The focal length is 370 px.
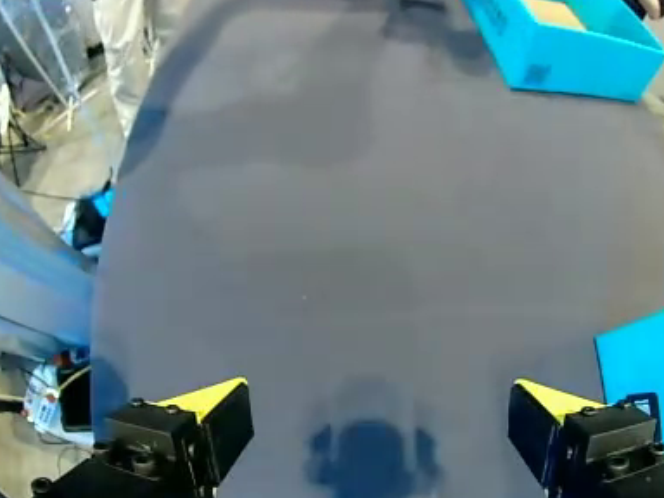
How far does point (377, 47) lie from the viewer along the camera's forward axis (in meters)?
0.563

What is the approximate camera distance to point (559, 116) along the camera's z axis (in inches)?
18.79

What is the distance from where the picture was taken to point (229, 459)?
0.310 feet

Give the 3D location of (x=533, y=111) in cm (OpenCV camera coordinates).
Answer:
(31.1, -22.2, 48.3)

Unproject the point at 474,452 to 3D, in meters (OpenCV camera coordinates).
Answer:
(0.144, 0.216, 0.319)

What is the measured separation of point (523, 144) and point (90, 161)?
194.8 centimetres

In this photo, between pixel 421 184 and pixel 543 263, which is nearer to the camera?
pixel 543 263

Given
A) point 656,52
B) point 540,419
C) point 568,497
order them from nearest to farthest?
point 568,497, point 540,419, point 656,52

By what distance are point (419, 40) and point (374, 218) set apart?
376mm

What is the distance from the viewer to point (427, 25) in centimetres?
58.5

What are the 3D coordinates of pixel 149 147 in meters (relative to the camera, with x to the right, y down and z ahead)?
(-0.299, -0.161, 0.522)

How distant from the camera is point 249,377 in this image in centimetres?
37.6

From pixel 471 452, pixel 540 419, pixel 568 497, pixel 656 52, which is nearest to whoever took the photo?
pixel 568 497

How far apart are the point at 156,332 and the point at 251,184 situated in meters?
0.226

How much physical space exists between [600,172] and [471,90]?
24.1cm

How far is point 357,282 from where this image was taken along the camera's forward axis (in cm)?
40.6

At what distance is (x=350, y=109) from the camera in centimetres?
50.7

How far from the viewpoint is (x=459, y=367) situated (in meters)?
0.358

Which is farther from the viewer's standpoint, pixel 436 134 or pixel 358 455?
pixel 436 134

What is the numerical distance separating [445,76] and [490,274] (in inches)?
13.20

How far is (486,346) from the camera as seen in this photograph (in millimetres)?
362

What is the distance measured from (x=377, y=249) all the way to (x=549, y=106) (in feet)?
1.264

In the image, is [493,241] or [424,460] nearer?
[424,460]
